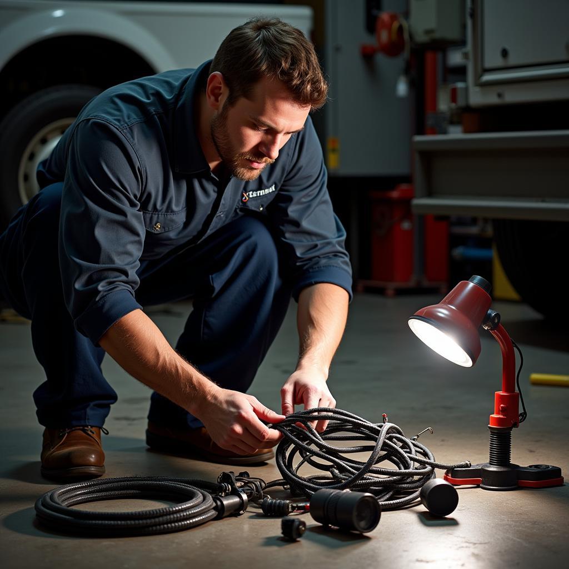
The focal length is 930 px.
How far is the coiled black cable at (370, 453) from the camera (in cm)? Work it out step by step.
Edges: (277, 430), (470, 462)
Actual span ≈ 35.7 cm
Span in pixels = √((470 - 277)² + (462 - 430)²) = 196 px
Distance = focal length × actual span / span in pixels = 930 × 35.7 / 196 = 169.4 cm
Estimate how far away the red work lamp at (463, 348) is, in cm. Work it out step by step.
Edges: (459, 282), (530, 488)
Actual span ≈ 39.9 cm
Span in pixels = √((530 - 459)² + (488 - 282)²) = 218 px
Distance = focal length × actual span / span in pixels = 930 × 39.9 / 218 = 170.2 cm
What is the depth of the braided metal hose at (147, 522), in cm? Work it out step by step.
Edges: (34, 511), (217, 504)
Actual span ≈ 31.1 cm
Span in pixels = √((217 - 34)² + (511 - 504)²) = 183 px
Distance = focal length × actual span / span in pixels = 930 × 31.1 / 183 = 158.0 cm
